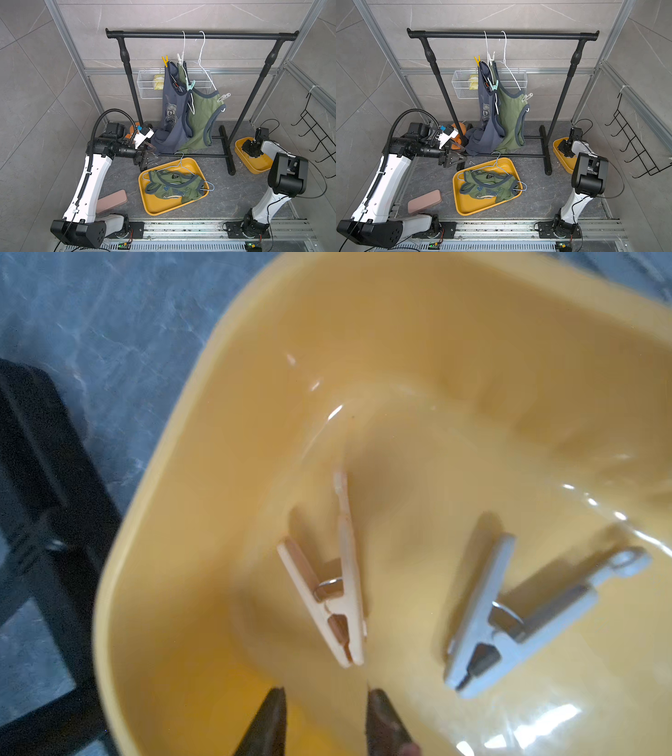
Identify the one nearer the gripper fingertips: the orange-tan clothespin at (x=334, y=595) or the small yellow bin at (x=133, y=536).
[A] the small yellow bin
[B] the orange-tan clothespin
B
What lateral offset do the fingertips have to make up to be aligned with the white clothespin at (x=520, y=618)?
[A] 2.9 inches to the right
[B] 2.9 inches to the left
A
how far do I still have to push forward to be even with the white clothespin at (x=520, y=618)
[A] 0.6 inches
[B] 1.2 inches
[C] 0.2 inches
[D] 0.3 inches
B
